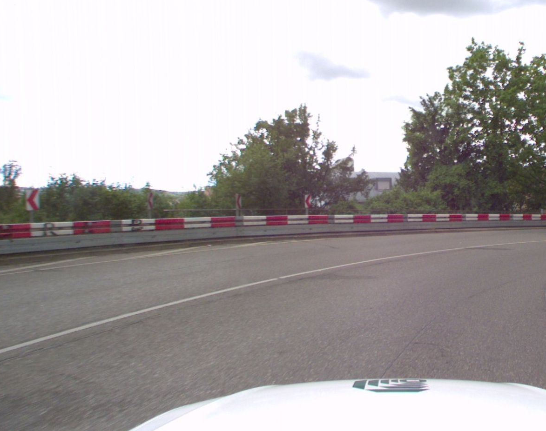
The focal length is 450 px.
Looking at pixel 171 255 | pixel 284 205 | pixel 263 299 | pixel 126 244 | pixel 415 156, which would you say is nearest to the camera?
pixel 263 299

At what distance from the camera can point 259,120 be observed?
98.1 ft

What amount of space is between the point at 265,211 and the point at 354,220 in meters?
4.09

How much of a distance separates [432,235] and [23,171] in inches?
719

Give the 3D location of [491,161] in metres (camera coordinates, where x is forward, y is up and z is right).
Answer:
(29.90, 3.92, 15.77)

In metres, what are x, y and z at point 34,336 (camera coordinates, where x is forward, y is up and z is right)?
(5.91, -1.34, -2.55)

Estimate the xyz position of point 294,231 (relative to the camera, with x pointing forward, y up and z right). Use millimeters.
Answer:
(17685, -613, 965)

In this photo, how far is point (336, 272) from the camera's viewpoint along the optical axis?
1006 centimetres

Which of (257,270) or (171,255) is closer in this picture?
(257,270)

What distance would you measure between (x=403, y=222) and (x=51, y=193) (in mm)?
15421

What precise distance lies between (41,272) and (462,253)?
10.7m

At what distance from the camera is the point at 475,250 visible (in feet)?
45.0

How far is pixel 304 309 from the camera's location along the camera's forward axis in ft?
22.2

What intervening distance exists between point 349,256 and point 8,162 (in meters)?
17.0

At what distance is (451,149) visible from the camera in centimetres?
2701

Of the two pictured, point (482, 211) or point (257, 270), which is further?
point (482, 211)

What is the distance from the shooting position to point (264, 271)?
1038cm

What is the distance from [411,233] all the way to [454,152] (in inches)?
405

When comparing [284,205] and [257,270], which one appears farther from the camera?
[284,205]

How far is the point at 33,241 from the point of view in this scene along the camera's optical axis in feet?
41.9

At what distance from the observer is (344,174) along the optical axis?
926 inches

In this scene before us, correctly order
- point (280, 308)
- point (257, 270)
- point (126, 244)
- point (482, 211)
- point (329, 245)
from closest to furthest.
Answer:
1. point (280, 308)
2. point (257, 270)
3. point (126, 244)
4. point (329, 245)
5. point (482, 211)

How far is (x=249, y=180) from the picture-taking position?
1964cm
